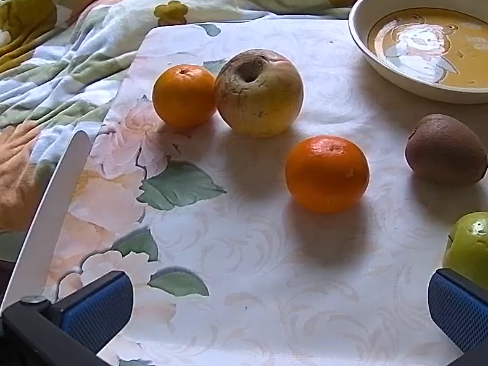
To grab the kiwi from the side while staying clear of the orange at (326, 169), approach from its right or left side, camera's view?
Right.
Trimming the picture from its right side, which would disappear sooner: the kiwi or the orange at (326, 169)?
The kiwi.
